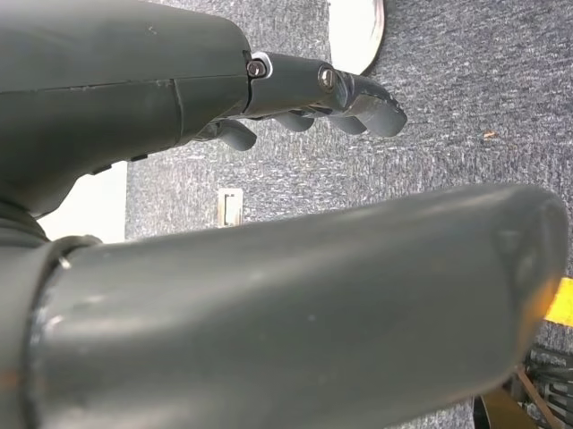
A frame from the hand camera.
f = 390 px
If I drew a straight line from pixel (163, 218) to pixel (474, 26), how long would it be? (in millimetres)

911 millimetres

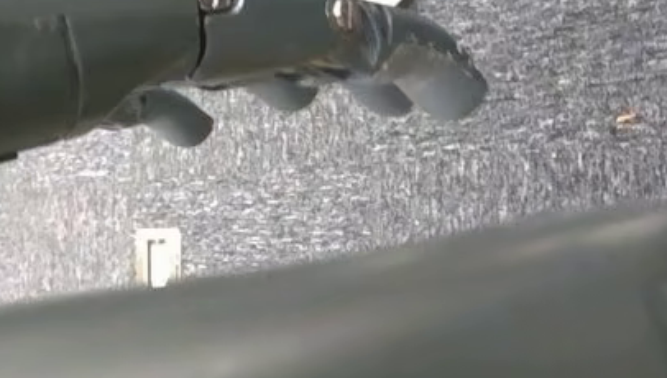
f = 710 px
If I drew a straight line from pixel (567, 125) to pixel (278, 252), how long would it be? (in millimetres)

312 millimetres

